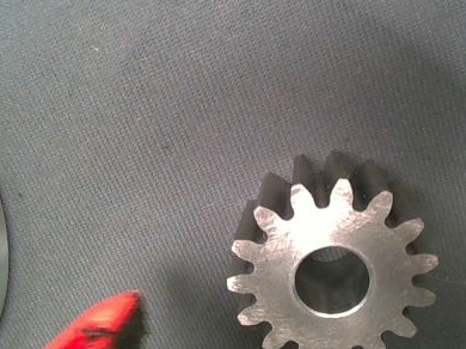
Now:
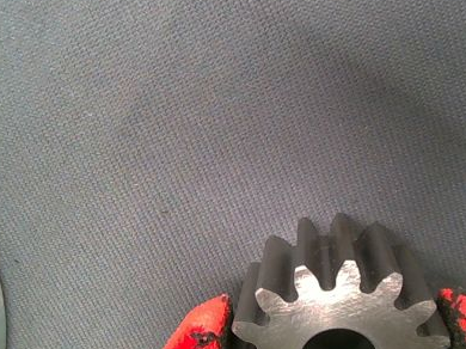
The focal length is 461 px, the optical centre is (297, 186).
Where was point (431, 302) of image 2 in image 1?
[419, 221]
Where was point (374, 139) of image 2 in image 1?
[366, 78]
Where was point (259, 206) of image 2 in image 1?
[256, 143]
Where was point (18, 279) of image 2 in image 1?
[22, 212]
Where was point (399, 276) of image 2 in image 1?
[389, 195]
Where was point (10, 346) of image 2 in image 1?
[11, 280]
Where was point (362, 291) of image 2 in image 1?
[355, 209]
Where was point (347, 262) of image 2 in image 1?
[340, 180]
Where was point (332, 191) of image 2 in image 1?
[326, 130]
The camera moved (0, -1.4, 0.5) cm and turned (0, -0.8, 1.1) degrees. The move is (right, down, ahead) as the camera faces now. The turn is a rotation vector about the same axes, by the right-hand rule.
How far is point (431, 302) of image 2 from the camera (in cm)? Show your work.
Match in image 1: (419, 221)
Lens distortion: small
Without the rotation = (419, 221) rotated by (0, 0.8, -1.1) degrees = (427, 219)
Parallax in y = 219 - 302 = -83 px
Pixels from centre = 219 - 186 = 33 px
Depth = (focal length × move down - pixels from centre × move ahead) / parallax = (461 × (-1.4) - 33 × 0.5) / (-83) = (-645.4 - 16.5) / (-83) = -661.9 / (-83) = 8.0 cm
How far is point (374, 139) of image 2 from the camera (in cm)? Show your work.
Match in image 1: (366, 78)
Lens distortion: small
Without the rotation = (366, 78) rotated by (0, 0.8, -1.1) degrees = (371, 76)
Parallax in y = 76 - 139 = -63 px
Pixels from centre = 76 - 186 = -110 px
Depth = (focal length × move down - pixels from centre × move ahead) / parallax = (461 × (-1.4) - (-110) × 0.5) / (-63) = (-645.4 - (-55)) / (-63) = -590.4 / (-63) = 9.4 cm
